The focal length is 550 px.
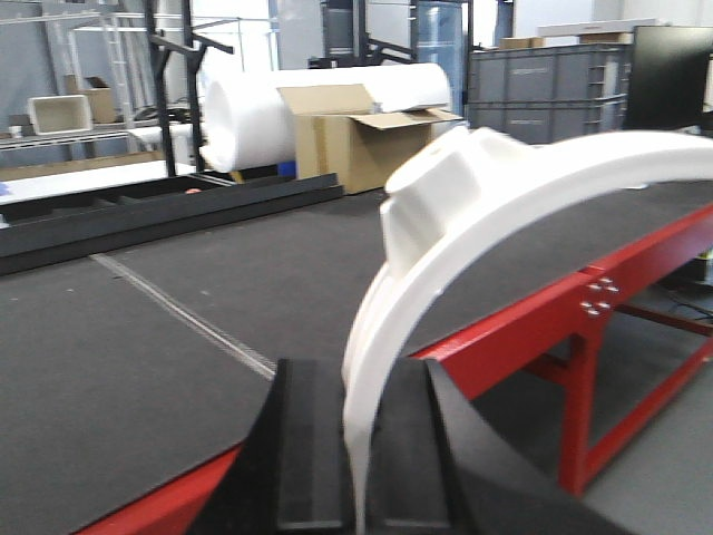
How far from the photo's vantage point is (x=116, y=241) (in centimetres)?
120.8

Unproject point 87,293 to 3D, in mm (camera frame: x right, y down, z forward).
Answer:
(-487, 81, 1015)

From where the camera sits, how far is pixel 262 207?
149.5cm

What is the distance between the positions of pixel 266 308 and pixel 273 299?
0.032 m

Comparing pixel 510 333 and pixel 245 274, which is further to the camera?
pixel 245 274

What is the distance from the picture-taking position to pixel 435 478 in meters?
0.082

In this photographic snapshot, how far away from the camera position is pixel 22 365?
79.6 cm

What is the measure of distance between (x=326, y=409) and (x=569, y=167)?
0.195 ft

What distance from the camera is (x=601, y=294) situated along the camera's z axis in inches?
47.20

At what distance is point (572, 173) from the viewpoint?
9.2 centimetres

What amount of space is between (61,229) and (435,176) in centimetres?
127.0

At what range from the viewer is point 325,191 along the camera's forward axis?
67.20 inches

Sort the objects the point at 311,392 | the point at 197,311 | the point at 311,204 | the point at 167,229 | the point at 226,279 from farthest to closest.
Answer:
the point at 311,204 > the point at 167,229 > the point at 226,279 > the point at 197,311 > the point at 311,392

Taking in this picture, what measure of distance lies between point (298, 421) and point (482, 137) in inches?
2.44

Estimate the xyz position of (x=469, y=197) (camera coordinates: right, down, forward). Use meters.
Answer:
(0.020, -0.009, 0.098)

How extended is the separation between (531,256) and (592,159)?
114.4 centimetres

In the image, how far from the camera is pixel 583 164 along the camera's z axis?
92 mm

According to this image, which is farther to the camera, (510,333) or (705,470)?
(705,470)

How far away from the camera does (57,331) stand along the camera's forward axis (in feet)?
2.896

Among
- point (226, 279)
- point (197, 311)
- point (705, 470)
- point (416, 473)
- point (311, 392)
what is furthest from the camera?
point (705, 470)

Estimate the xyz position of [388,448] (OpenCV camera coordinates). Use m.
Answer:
(0.005, 0.032, 0.088)

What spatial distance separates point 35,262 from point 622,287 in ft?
4.239

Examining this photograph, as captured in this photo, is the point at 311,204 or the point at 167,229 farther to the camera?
the point at 311,204
